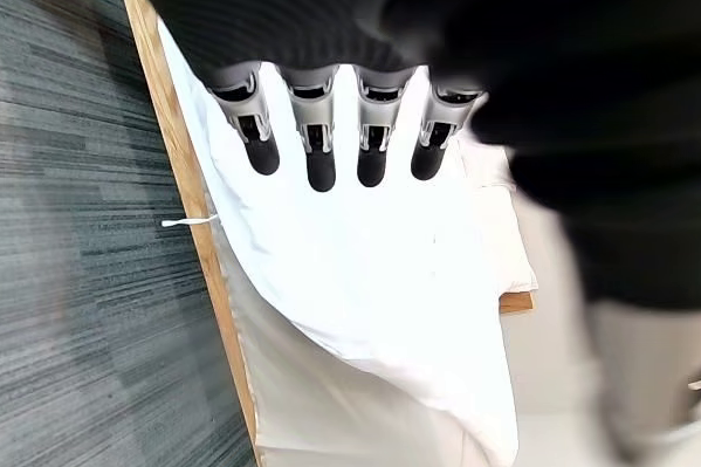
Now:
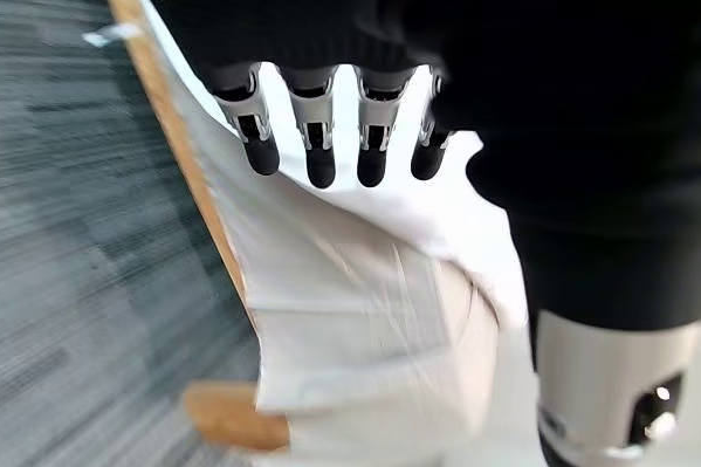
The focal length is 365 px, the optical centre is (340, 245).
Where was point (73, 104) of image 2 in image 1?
[119, 247]
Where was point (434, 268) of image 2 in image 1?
[431, 420]
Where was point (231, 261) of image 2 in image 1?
[247, 400]
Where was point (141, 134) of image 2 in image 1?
[169, 269]
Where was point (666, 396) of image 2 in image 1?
out of view
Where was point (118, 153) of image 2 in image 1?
[148, 287]
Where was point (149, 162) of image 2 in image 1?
[172, 293]
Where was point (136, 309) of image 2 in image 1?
[138, 439]
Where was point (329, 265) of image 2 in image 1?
[338, 410]
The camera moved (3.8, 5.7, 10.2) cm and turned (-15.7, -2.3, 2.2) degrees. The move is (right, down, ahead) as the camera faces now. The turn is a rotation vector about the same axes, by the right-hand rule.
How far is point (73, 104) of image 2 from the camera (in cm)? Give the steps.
Match in image 1: (119, 247)
Lens distortion: small
With the camera's turn undone = (119, 247) rotated by (15.7, 2.3, -2.2) degrees = (130, 154)
Shift in x = 130 - 73 = 57 px
Pixels from centre = 130 - 340 = -210 px
Depth = (focal length * move right - pixels from centre * move ahead) / shift = (365 * 3.8 - (-210) * 10.2) / 57 = (1387 - (-2142)) / 57 = 3529 / 57 = 61.9 cm
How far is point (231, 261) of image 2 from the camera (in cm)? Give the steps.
Match in image 1: (247, 400)
Lens distortion: small
With the camera's turn undone = (247, 400) rotated by (15.7, 2.3, -2.2) degrees = (272, 294)
Shift in x = 272 - 231 = 41 px
Pixels from centre = 272 - 340 = -68 px
Depth = (focal length * move right - pixels from centre * move ahead) / shift = (365 * 3.8 - (-68) * 10.2) / 41 = (1387 - (-693.6)) / 41 = 2080.6 / 41 = 50.7 cm
